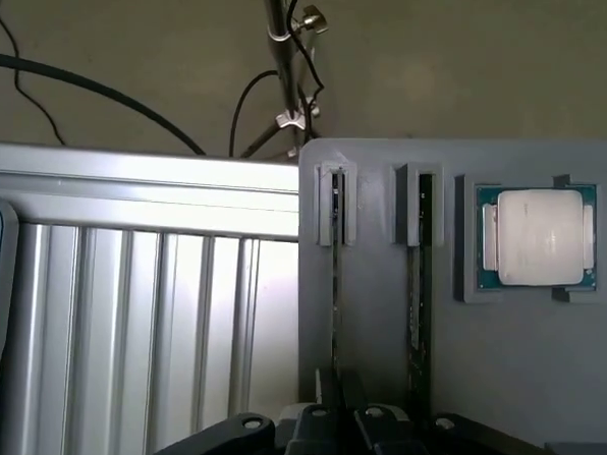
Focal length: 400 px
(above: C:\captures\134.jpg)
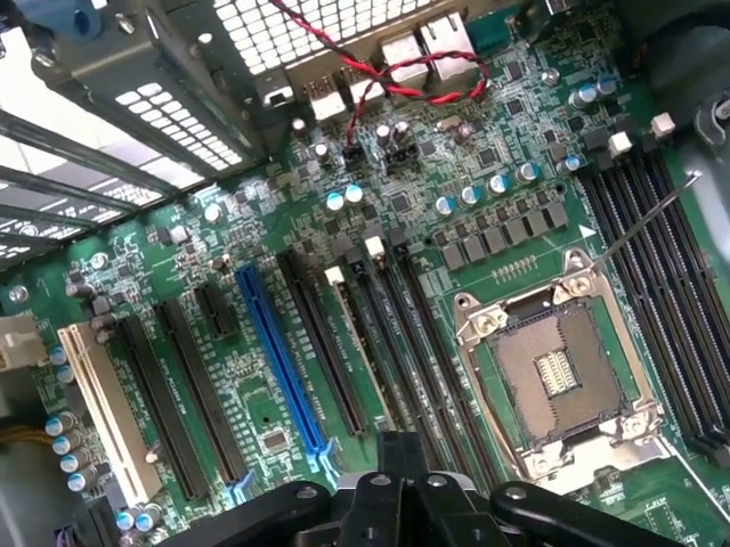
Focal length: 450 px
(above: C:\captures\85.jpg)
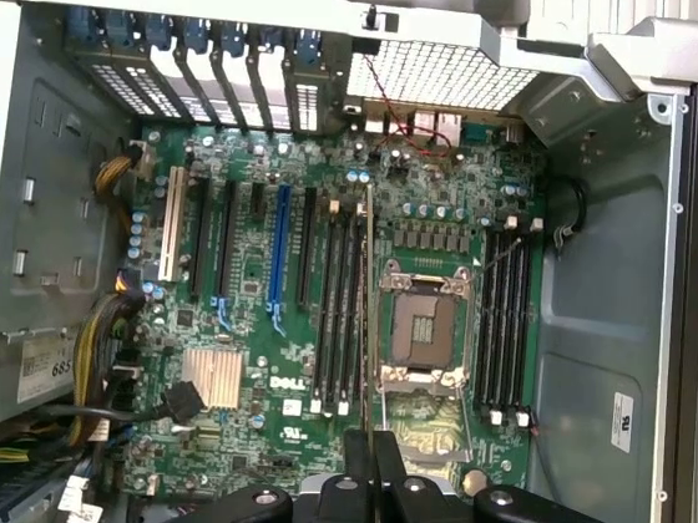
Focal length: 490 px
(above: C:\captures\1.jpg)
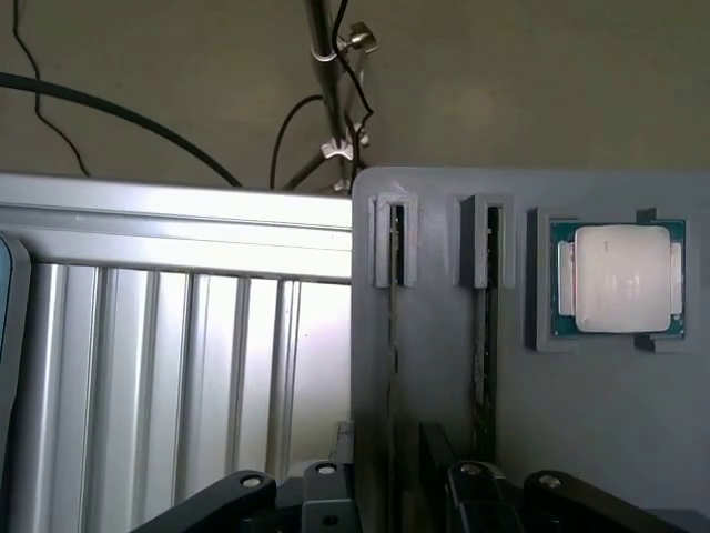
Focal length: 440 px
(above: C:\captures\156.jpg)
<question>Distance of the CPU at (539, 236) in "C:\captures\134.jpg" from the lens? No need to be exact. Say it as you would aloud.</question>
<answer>eighteen centimetres</answer>
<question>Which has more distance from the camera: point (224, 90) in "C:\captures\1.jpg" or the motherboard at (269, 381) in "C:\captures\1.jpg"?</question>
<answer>the motherboard at (269, 381) in "C:\captures\1.jpg"</answer>
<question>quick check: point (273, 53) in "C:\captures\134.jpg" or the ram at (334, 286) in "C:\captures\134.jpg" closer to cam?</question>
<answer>the ram at (334, 286) in "C:\captures\134.jpg"</answer>
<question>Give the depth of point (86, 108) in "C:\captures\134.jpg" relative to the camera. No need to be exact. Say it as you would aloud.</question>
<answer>one hundred seven centimetres</answer>
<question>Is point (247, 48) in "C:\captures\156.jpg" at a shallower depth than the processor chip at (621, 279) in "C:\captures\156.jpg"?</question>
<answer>no</answer>
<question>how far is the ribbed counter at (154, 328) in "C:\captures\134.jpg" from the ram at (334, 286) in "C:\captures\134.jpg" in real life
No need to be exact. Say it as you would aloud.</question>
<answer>nine centimetres</answer>
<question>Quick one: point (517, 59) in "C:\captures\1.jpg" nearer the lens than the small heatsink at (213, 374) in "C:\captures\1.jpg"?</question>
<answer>yes</answer>
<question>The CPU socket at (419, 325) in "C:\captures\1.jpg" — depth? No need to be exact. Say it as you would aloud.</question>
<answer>thirty-eight centimetres</answer>
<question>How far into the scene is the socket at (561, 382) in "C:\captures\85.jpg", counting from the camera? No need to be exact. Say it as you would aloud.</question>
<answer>twenty-one centimetres</answer>
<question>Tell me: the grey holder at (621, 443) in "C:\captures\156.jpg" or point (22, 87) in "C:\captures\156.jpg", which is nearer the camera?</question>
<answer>the grey holder at (621, 443) in "C:\captures\156.jpg"</answer>
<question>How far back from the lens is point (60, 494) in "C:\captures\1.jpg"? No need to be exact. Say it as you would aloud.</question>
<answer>thirty centimetres</answer>
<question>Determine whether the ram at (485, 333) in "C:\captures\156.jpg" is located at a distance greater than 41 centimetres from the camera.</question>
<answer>no</answer>
